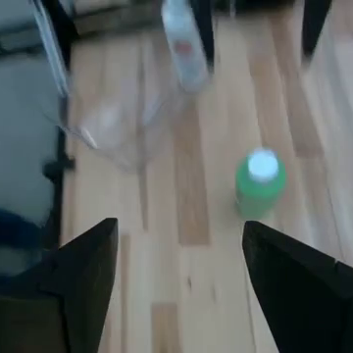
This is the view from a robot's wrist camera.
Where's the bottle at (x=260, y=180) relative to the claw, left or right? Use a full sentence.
To line up with the bottle at (x=260, y=180), the gripper must shift right.

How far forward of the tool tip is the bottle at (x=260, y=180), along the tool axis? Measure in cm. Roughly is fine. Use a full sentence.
Along the gripper's pointing direction, the bottle at (x=260, y=180) lies ahead of the fingertips by 19 centimeters.

